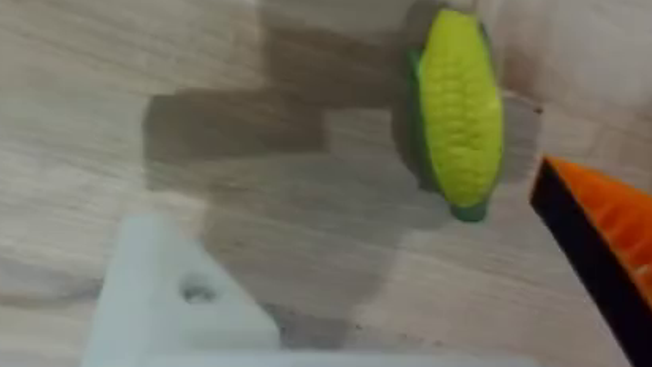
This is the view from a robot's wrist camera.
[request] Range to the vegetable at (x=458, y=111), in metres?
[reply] 0.242 m.
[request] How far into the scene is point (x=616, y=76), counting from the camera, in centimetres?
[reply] That's 28.4 cm.
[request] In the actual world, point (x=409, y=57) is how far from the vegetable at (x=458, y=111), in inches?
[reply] Straight line: 1.3 in.
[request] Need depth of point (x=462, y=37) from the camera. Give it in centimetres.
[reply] It's about 23.7 cm away.
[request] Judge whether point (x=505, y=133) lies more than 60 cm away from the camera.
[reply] No
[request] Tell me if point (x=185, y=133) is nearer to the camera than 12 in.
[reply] Yes
